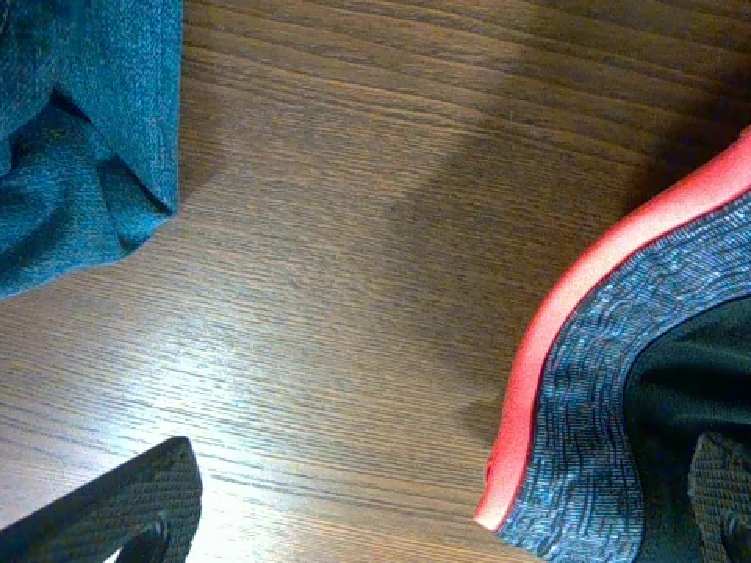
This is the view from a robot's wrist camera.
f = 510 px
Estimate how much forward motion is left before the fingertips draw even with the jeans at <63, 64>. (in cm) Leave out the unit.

6.2

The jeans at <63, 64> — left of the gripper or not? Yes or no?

yes

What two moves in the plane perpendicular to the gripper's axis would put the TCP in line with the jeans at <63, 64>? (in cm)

9.3 left / 6.6 up

